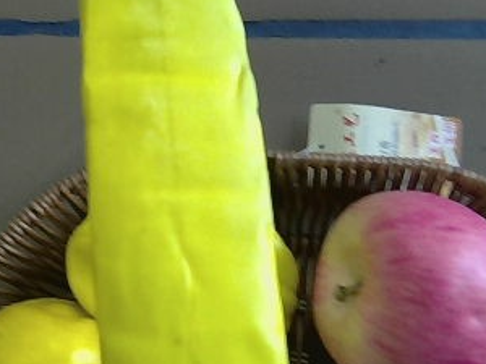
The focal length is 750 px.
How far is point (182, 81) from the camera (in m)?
0.119
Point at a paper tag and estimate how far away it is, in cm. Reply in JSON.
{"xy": [362, 130], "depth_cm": 36.6}
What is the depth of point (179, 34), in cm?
12.1
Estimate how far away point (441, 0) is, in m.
0.380
